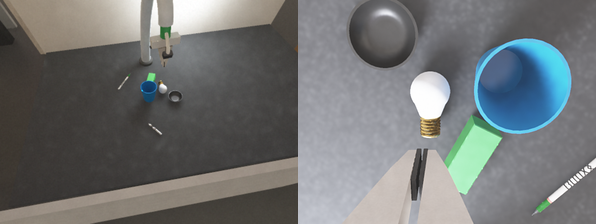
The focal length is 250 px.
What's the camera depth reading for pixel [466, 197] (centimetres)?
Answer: Around 37.4 centimetres.
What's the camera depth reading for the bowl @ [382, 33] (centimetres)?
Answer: Around 29.6 centimetres.
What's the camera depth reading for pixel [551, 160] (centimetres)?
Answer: Around 35.5 centimetres.
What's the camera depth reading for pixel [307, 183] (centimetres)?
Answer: Around 36.4 centimetres.
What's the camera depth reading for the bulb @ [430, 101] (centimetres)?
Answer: Around 27.9 centimetres.
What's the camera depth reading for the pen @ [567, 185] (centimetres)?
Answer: Around 36.0 centimetres.
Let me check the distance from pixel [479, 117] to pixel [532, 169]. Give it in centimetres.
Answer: I get 11.3 centimetres.
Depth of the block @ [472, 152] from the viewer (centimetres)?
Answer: 31.0 centimetres, roughly.
